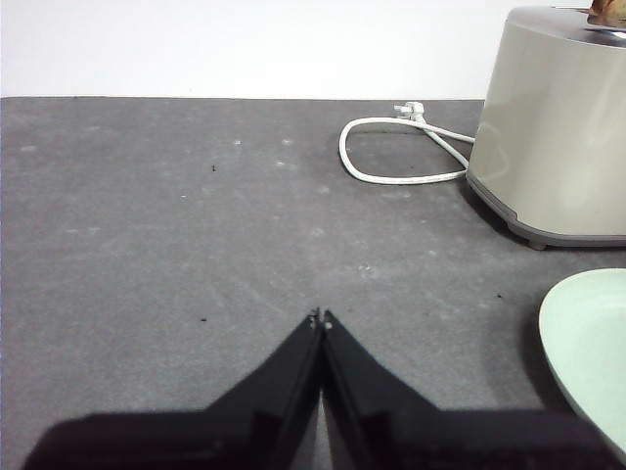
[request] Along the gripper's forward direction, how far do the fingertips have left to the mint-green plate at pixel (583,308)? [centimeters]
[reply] 16.3 cm.
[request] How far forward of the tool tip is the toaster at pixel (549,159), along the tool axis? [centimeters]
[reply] 23.7 cm.
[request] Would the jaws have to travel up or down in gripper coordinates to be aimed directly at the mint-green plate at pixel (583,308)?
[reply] Down.
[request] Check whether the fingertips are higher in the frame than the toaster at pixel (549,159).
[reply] No.
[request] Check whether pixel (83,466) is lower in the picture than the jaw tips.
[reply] Yes.
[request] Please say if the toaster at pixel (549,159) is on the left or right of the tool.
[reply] Right.
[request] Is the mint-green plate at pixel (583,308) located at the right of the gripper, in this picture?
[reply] Yes.
